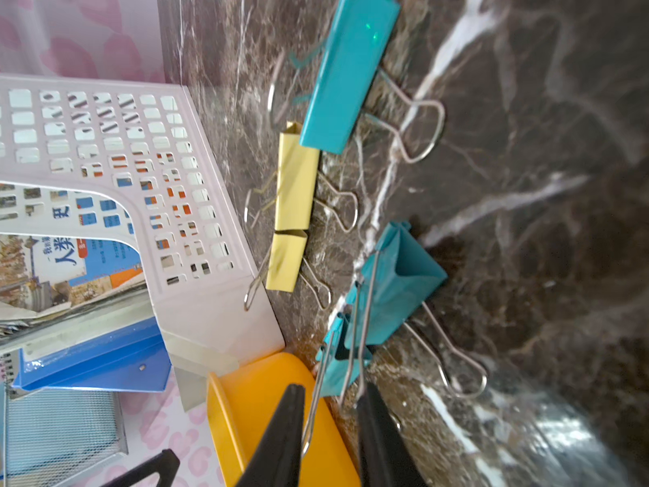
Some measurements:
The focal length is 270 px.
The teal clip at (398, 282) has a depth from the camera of 9.2 centimetres.
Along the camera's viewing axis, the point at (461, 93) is 8.0 centimetres out.
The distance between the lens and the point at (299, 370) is 20.0 centimetres.
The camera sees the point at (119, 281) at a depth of 31.2 centimetres.
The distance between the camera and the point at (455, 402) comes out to 10.5 centimetres.
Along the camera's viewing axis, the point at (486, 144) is 7.7 centimetres out.
